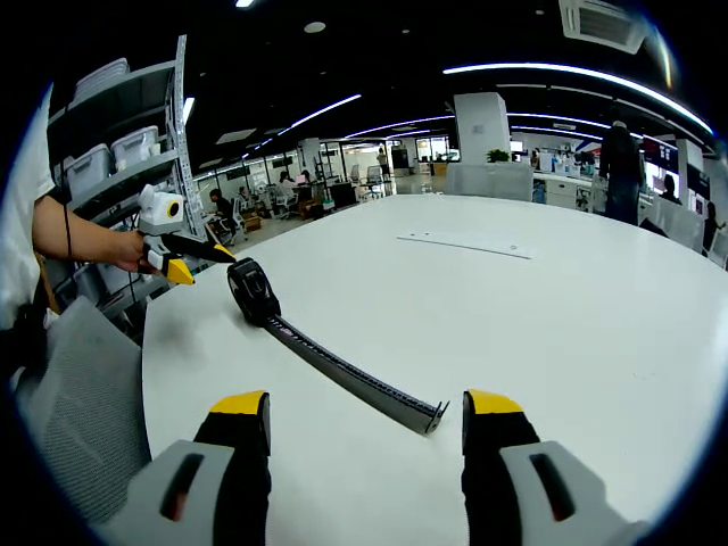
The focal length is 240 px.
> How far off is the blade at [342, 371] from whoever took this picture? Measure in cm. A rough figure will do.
About 21 centimetres.
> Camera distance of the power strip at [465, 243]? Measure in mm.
About 450 millimetres.
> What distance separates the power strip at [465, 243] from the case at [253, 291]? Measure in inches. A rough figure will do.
About 15 inches.
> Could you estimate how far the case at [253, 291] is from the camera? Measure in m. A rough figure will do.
About 0.29 metres.
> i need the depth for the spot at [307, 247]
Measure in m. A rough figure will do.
About 0.58 metres.
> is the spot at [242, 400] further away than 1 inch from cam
Yes.
